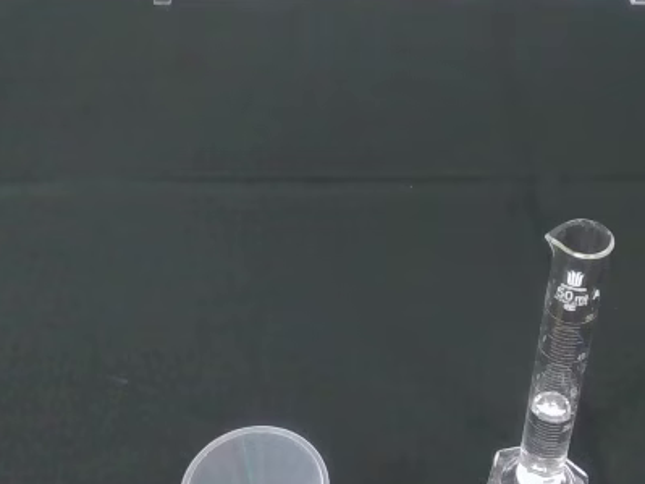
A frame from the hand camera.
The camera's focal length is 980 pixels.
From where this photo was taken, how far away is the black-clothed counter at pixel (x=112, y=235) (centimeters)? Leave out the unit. 76
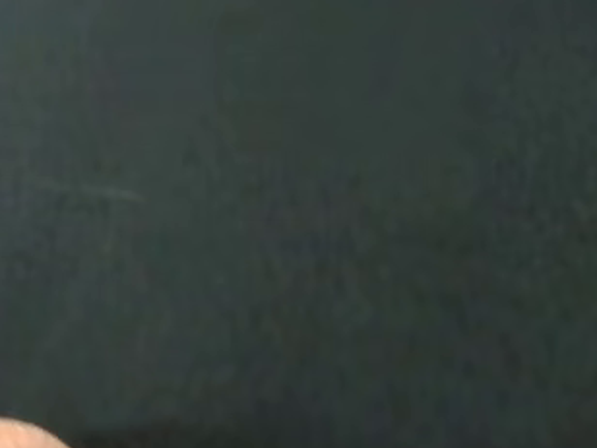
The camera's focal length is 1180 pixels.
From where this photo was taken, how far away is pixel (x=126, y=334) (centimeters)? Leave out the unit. 29
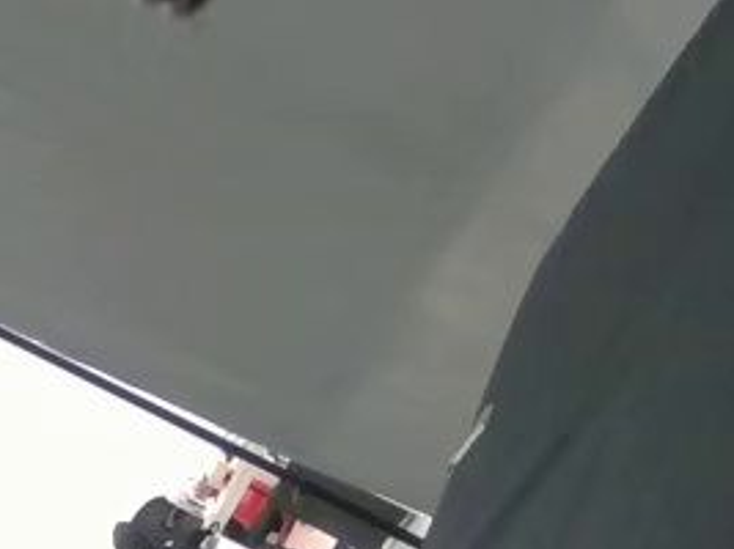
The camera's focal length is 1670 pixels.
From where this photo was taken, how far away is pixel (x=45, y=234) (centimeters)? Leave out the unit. 254
